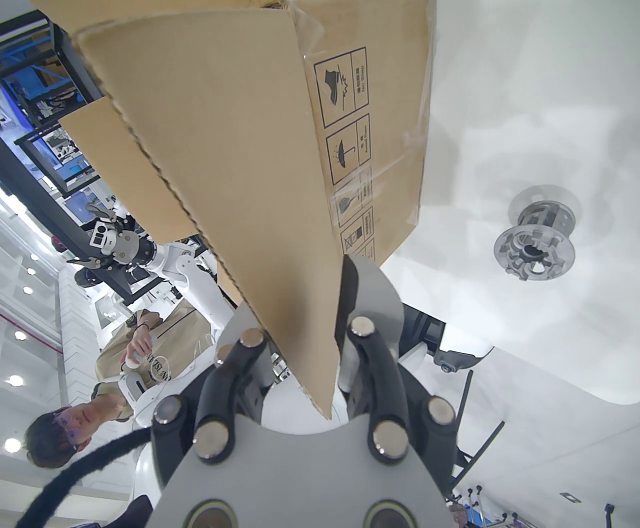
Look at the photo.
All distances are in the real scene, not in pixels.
Prompt: Give an estimate of the distance between the point at 446,52 and the point at 428,332. Roughly is fine.
Response: 0.90 m.

Prompt: Could you figure out which of the point at 428,332 and the point at 410,159 is farther away?
Response: The point at 428,332.

Prompt: Which of the point at 429,93 and the point at 423,22 is at the greater distance from the camera?
Response: The point at 429,93.

Prompt: what's the real distance the point at 429,93 to the point at 423,22
Roughly is fine.
Response: 0.06 m.

Prompt: How far apart, point to point, are the point at 420,140 and the point at 403,121? Roughly is fine.
Response: 0.05 m.

Prompt: Which is at a greater distance from the camera, the point at 403,121 or the point at 420,140?
Response: The point at 420,140.

Prompt: please estimate depth for the point at 446,52
Roughly is fine.
Response: 0.18 m.

